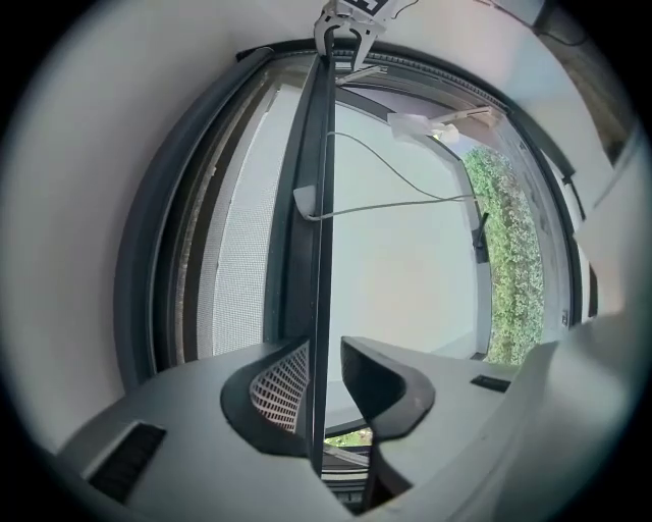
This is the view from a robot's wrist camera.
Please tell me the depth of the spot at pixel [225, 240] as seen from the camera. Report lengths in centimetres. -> Approx. 21.8 centimetres
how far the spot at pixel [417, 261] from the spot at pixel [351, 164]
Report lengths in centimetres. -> Approx. 27.1 centimetres
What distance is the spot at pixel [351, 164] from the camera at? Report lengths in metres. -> Approx. 0.319 metres
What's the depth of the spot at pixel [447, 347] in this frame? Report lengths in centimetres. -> Approx. 32.7 centimetres
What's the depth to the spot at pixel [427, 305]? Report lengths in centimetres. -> Approx. 31.9 centimetres
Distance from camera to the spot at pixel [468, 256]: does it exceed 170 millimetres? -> Yep
